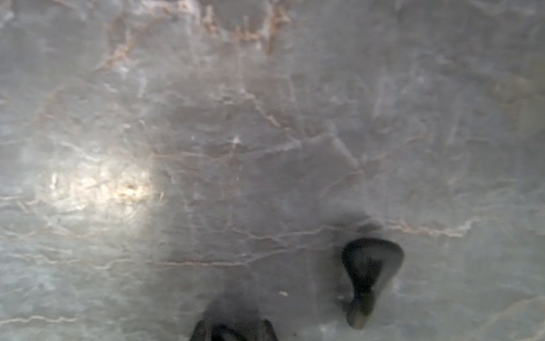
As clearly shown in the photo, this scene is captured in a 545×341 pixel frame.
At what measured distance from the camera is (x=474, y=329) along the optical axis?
4.29 inches

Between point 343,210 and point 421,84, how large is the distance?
0.036 meters

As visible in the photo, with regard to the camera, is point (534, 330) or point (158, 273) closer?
point (158, 273)

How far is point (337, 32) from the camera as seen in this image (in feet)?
0.234

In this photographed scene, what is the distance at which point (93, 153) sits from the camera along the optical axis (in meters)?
0.070

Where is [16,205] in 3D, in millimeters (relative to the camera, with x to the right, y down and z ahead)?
(-74, 9, 70)

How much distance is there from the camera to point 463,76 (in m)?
0.080

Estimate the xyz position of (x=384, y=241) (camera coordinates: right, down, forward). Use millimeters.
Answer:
(31, 19, 88)

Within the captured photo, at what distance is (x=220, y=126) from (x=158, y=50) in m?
0.023

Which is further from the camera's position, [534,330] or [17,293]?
[534,330]

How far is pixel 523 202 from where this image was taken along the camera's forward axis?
3.72 inches

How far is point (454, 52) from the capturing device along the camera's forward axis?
0.254ft

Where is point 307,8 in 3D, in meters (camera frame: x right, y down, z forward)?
(0.007, -0.035, 0.068)

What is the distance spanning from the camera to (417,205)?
0.090 meters

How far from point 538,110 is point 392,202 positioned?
41 mm

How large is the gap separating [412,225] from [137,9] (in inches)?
3.66

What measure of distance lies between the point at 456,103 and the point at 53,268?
123 millimetres

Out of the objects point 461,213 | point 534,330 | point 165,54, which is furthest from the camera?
point 534,330

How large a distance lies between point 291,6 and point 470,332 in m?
0.117

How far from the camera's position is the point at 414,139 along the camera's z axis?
0.083 meters

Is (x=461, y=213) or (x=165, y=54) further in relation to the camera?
(x=461, y=213)

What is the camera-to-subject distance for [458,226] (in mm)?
94

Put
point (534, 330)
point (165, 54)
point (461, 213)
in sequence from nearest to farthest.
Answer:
point (165, 54)
point (461, 213)
point (534, 330)
